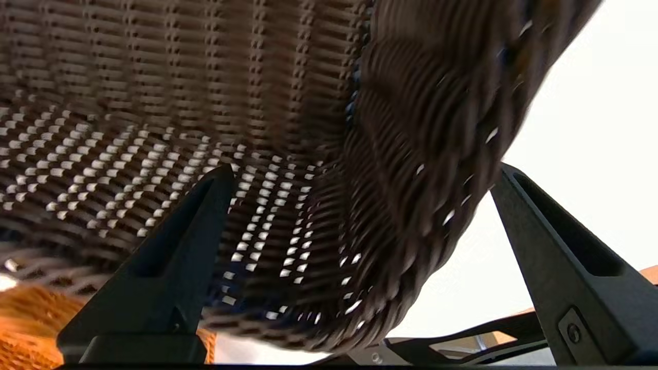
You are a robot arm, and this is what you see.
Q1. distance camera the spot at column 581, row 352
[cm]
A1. 8 cm

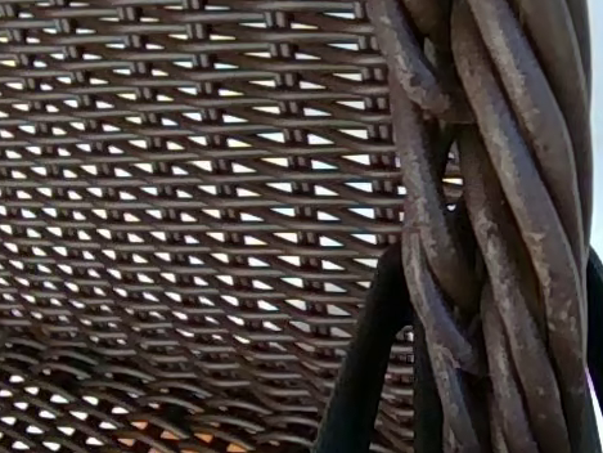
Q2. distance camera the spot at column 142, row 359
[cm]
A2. 24 cm

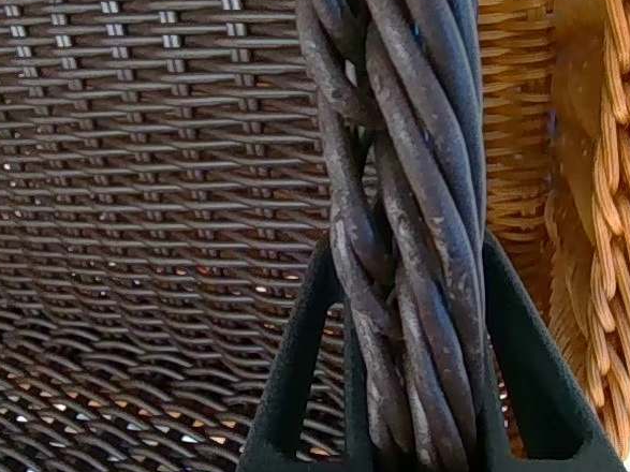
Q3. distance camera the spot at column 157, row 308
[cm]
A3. 24 cm

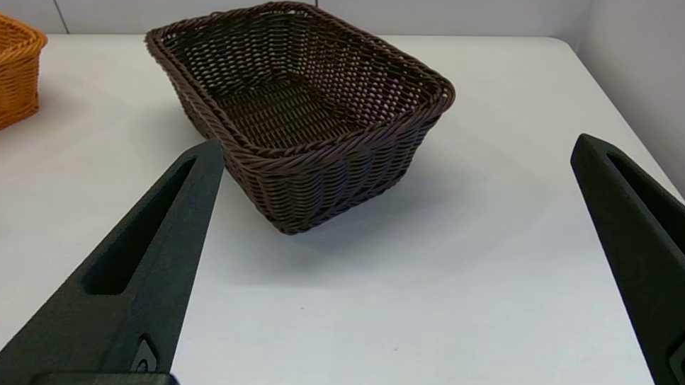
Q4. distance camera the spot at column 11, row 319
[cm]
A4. 32 cm

